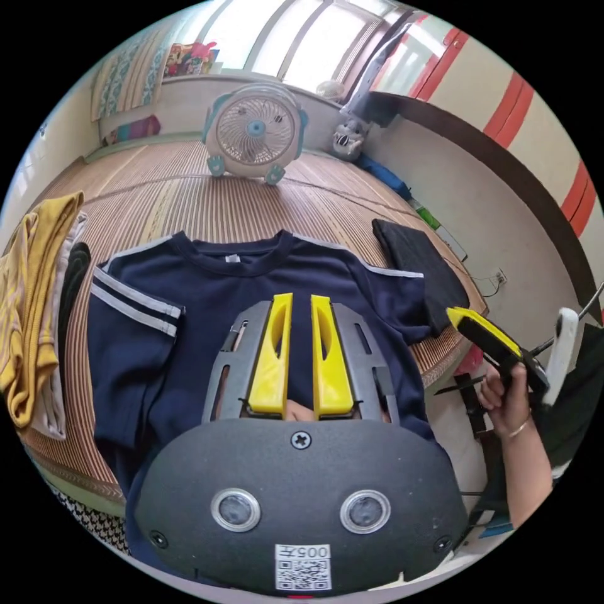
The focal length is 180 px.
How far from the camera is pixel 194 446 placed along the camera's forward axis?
40 mm

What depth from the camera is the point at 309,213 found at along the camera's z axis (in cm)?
45.2

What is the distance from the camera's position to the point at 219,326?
22.9 centimetres

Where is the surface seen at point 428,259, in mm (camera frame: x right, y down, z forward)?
(404, -151, 482)

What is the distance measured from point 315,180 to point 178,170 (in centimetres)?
52.7

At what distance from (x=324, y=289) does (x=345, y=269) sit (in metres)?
0.073

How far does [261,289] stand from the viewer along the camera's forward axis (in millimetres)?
278

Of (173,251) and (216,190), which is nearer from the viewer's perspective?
(173,251)

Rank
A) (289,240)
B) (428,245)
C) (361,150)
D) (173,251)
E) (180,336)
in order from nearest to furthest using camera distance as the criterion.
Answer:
(180,336) < (173,251) < (289,240) < (428,245) < (361,150)

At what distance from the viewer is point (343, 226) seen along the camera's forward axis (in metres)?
0.476

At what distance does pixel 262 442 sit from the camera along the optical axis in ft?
0.148

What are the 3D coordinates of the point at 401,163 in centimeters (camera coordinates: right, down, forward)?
(82.2, -120.7, 106.9)

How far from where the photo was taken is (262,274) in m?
0.291

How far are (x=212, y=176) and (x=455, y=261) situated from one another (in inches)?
47.91

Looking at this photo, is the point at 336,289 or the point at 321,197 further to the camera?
the point at 321,197

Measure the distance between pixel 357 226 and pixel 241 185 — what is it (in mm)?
377

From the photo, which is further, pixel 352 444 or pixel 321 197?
pixel 321 197

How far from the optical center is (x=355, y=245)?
0.439 metres

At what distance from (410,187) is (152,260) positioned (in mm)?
1696

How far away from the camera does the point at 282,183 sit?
1.706 feet

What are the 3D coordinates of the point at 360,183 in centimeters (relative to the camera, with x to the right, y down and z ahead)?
(32.9, -71.7, 86.2)

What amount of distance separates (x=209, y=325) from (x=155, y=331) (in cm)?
7.7

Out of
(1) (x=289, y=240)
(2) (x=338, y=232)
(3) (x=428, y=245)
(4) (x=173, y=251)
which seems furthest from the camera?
(3) (x=428, y=245)
